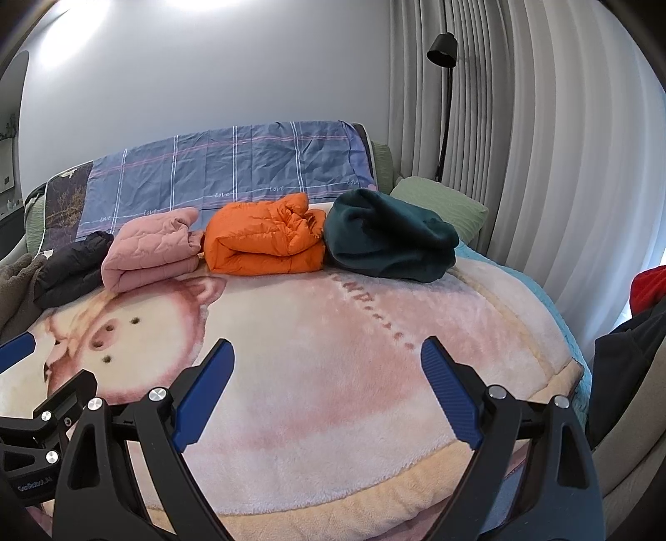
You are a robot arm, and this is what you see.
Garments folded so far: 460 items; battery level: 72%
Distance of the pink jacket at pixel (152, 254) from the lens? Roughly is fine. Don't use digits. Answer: thirty-four centimetres
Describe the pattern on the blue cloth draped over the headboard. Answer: The blue cloth has thin, pale lines running across it in a checked pattern.
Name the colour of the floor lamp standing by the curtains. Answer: Black
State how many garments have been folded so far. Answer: 460 items
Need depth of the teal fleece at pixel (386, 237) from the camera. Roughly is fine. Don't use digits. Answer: thirty-seven centimetres
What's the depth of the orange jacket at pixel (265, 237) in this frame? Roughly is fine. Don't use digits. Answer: thirty-seven centimetres
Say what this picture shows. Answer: A robot's gripper arms reach over a bed where several folded garments are lined up, with curtains and a floor lamp behind it.
